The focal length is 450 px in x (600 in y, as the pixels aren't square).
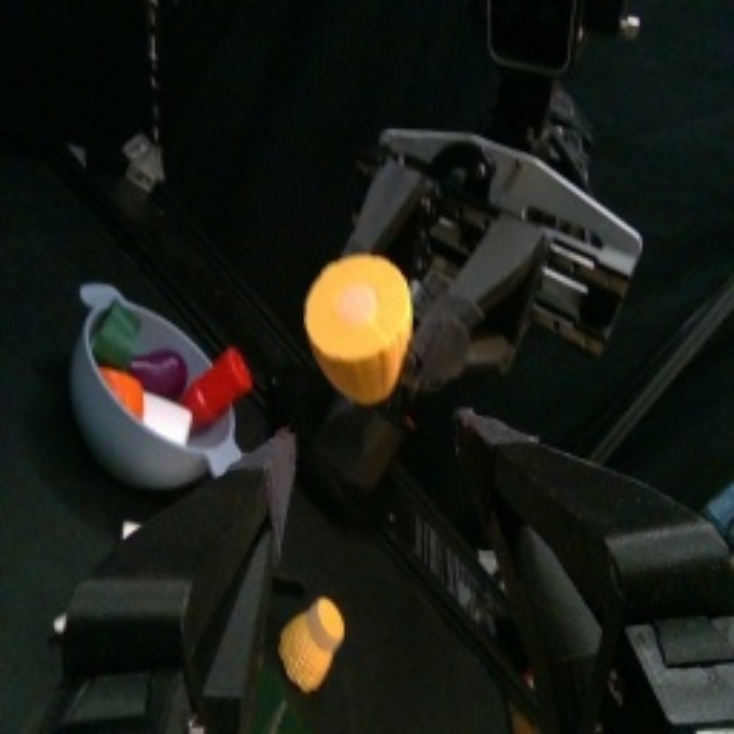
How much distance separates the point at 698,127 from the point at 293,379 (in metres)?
0.615

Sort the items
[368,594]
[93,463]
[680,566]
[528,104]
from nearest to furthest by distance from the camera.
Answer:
[680,566]
[528,104]
[93,463]
[368,594]

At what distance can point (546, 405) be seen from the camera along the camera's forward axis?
71.4 cm

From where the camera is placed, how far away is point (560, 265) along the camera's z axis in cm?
21.2

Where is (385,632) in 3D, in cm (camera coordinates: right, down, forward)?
(2.7, 20.2, 45.7)

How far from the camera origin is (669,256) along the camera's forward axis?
0.648 metres

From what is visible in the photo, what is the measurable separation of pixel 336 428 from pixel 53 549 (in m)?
0.317

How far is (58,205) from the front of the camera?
49.7 cm

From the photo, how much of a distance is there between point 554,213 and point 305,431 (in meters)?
0.380

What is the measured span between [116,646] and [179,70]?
76.9 cm

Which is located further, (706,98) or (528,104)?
(706,98)

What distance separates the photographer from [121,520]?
1.010 ft

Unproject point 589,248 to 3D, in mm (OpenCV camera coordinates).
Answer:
(107, -43, 206)

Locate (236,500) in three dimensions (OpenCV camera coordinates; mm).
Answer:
(-27, 22, 99)

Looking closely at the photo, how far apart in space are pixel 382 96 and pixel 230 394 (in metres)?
0.471

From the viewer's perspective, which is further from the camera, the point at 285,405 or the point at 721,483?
the point at 721,483

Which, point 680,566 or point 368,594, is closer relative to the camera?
point 680,566

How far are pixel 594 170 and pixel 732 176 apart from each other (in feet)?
0.596

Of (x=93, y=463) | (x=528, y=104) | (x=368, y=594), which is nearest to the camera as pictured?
(x=528, y=104)

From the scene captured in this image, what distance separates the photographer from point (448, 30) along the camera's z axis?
2.140ft

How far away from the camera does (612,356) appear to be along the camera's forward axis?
2.249ft

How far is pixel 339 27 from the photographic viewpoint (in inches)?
26.44

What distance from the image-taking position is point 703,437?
2.296 feet
